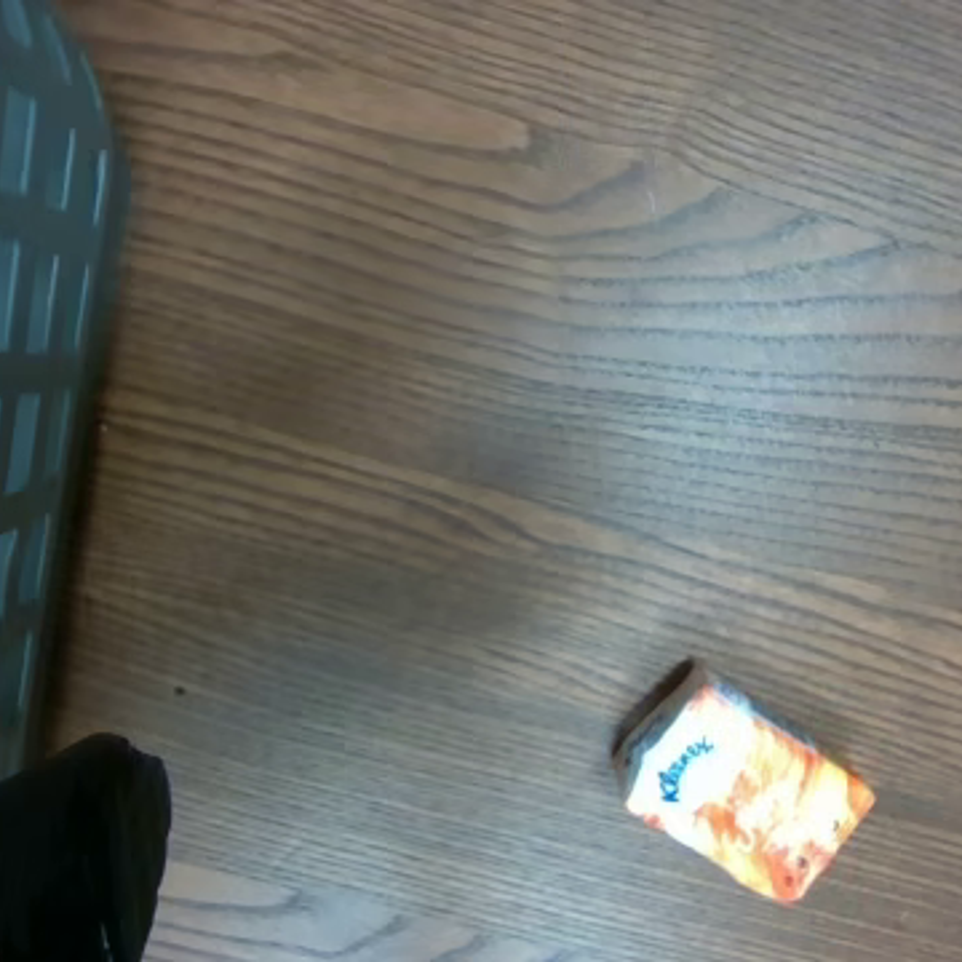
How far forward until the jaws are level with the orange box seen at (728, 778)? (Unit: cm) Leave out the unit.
14.9

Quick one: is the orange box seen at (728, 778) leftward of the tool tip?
no

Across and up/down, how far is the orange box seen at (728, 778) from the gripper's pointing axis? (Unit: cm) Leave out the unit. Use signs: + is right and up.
(5.6, -14.7)

